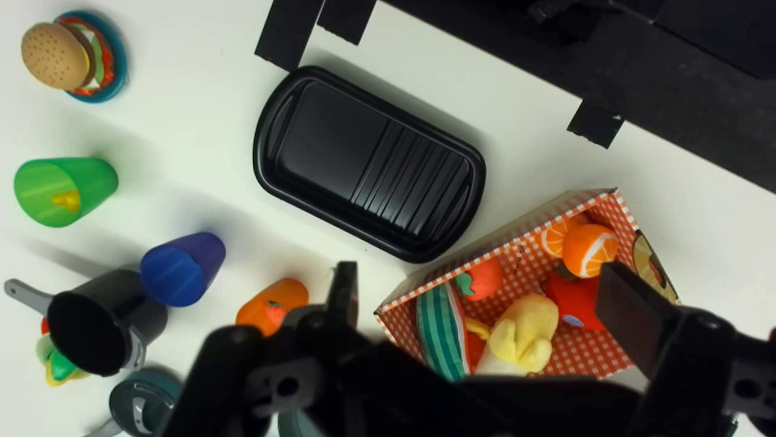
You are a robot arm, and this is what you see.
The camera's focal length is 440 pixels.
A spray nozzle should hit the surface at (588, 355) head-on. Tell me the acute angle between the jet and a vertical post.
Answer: 74°
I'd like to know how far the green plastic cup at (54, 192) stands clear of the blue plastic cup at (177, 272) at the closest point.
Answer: 7.9 cm
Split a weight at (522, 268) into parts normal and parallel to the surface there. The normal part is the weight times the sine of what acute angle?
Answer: 89°
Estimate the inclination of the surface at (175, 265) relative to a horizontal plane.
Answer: 13°
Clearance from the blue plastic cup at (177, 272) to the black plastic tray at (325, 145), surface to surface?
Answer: 9.8 cm
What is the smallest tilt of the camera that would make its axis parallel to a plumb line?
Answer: 20°
